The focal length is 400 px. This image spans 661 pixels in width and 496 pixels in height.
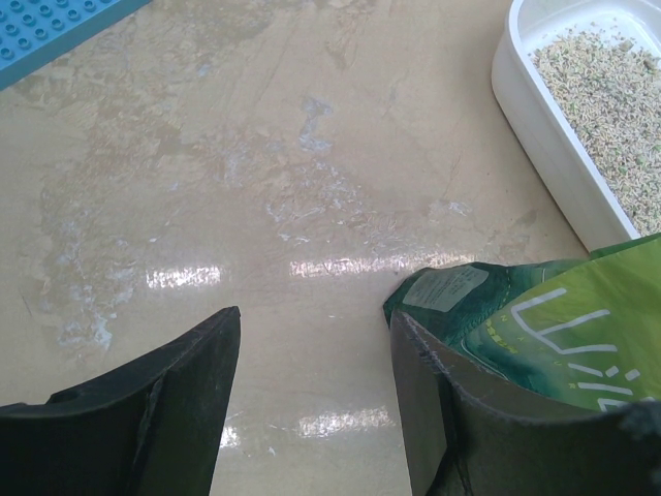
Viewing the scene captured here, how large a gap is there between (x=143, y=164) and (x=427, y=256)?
0.28 m

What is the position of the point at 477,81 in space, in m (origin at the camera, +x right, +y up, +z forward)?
(0.151, 0.183, 0.430)

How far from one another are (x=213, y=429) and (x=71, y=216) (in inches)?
12.18

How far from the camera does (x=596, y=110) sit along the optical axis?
0.43m

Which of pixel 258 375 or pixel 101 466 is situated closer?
pixel 101 466

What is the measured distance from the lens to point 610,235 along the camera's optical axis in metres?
0.36

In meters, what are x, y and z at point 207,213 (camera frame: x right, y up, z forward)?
(-0.117, 0.034, 0.363)

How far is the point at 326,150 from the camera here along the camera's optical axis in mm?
390

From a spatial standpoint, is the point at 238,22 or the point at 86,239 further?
the point at 238,22

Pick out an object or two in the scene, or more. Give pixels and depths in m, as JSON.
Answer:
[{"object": "bag", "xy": [536, 320], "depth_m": 0.191}]

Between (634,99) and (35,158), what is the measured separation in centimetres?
60.4

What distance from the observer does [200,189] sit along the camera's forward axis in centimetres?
36.5

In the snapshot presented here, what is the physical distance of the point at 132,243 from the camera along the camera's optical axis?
1.142 feet

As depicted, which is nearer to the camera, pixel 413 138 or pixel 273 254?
pixel 273 254

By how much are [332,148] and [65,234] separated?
0.25 m

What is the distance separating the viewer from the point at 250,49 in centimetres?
39.5

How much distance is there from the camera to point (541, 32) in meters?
0.44

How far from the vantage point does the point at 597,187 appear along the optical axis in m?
0.34
